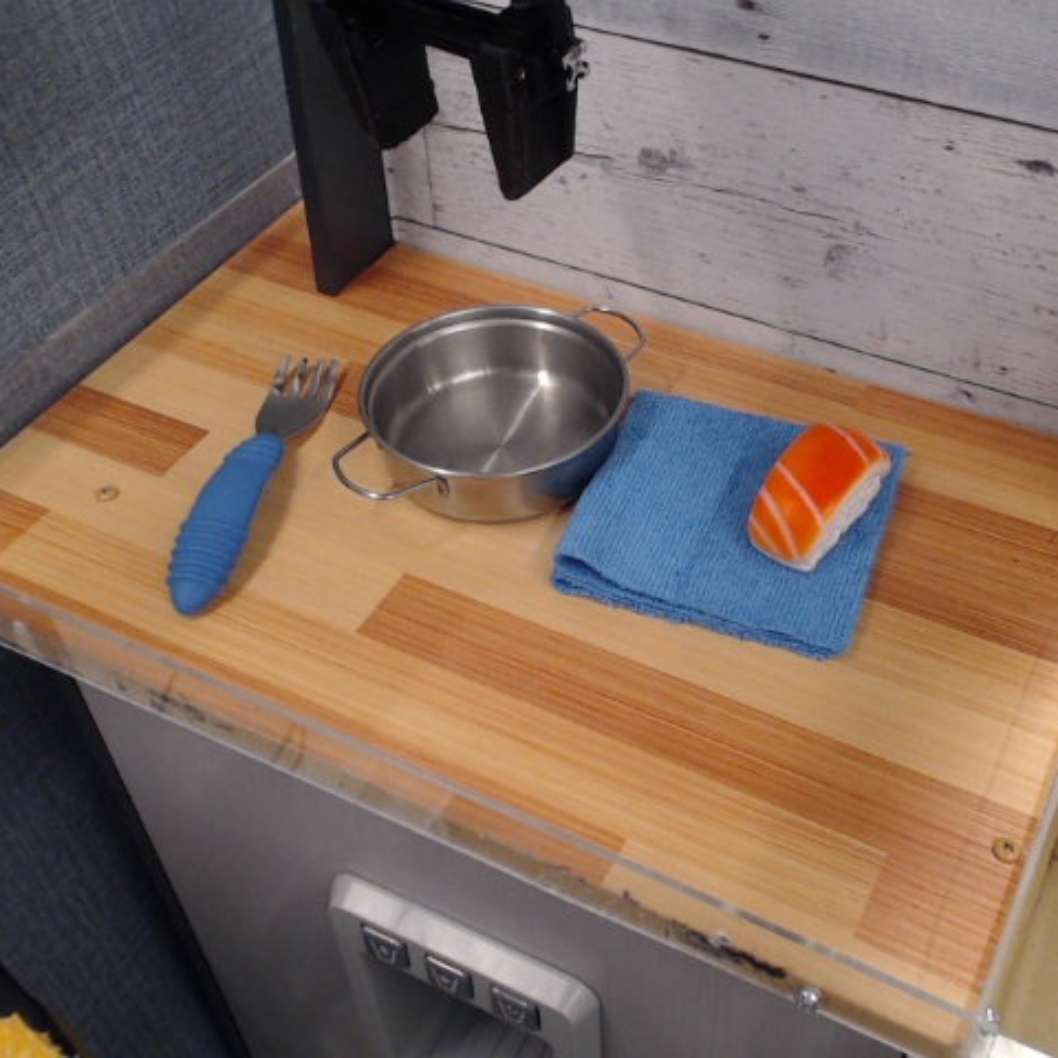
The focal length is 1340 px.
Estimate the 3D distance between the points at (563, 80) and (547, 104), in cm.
2.9
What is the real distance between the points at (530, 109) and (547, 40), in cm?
2.0
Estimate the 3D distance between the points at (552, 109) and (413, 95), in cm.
5.8
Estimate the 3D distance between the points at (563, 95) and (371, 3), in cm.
6.2
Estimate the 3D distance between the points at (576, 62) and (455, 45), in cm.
4.0
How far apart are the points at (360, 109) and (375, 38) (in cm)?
2.3
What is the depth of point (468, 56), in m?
0.377
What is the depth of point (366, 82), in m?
0.406
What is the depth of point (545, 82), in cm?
36.3
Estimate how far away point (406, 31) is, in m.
0.387
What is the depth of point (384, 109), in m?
0.416
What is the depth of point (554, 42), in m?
0.355
